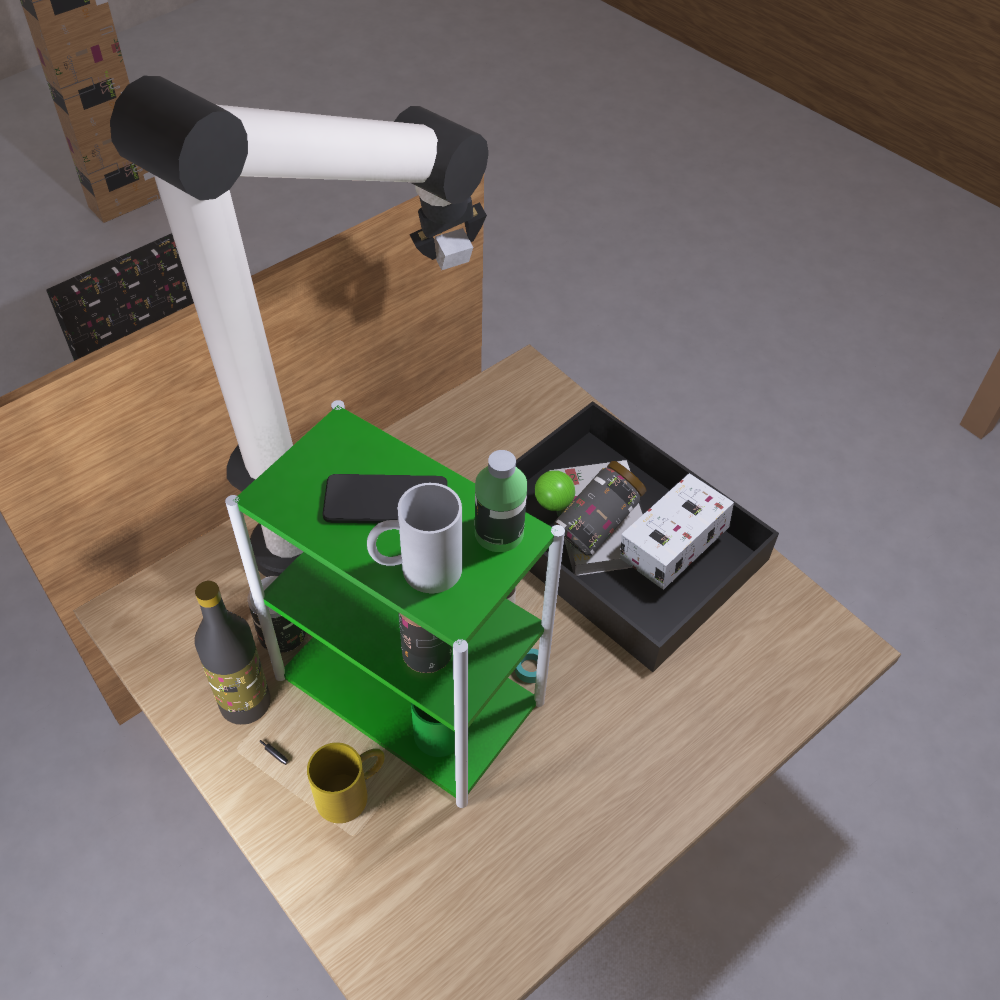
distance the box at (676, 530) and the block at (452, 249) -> Estimated: 0.56 m.
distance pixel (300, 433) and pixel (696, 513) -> Estimated: 0.78 m.
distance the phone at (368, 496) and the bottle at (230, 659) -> Estimated: 0.33 m.
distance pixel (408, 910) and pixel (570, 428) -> Estimated: 0.84 m.
